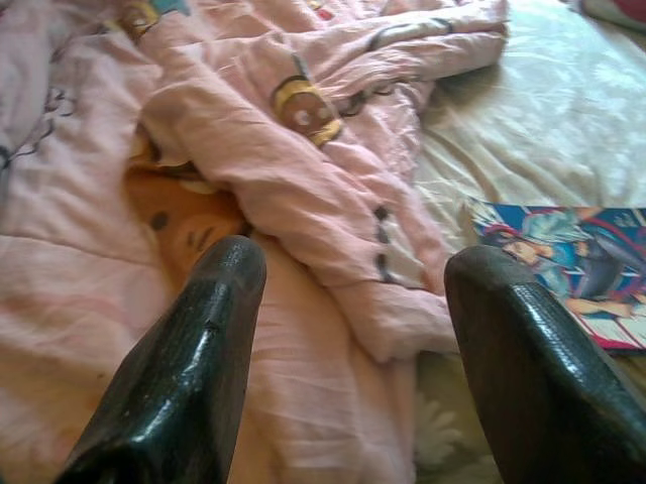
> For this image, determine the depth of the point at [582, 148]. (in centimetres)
approximately 52.4 centimetres
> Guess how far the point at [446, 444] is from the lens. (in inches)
approximately 11.6 inches
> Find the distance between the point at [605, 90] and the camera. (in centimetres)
approximately 65.5 centimetres
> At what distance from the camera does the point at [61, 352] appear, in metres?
approximately 0.236 metres
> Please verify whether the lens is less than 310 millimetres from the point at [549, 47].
no
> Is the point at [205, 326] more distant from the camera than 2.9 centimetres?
yes
